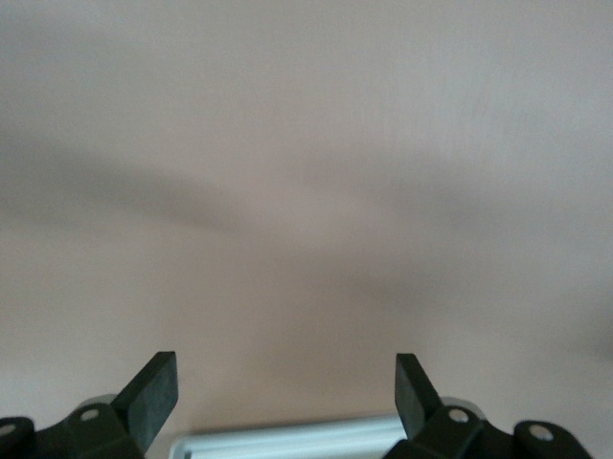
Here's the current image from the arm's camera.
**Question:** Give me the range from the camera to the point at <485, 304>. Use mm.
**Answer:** about 382 millimetres

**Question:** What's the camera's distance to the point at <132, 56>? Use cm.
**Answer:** about 25.6 centimetres

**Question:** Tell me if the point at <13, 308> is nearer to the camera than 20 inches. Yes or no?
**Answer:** yes

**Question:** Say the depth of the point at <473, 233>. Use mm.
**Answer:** about 346 millimetres

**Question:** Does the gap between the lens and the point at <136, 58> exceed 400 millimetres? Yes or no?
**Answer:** no

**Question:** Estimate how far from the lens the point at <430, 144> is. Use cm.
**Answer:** about 30.7 centimetres

